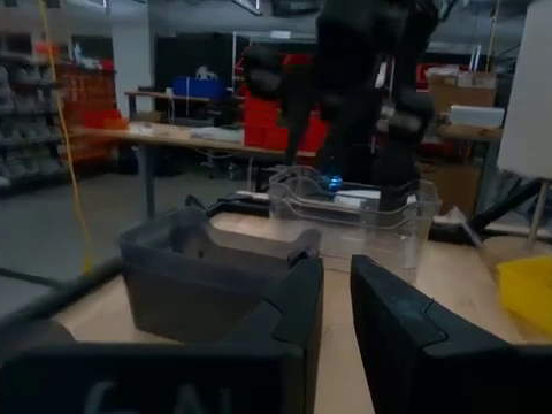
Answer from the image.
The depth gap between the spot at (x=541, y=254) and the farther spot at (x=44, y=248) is 2.20 m.
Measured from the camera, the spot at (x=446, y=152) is 3.29 m away.
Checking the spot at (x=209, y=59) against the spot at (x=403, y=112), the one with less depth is the spot at (x=403, y=112).
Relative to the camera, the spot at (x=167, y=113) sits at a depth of 4.47 m.
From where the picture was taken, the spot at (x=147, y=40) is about 5.11 m away.
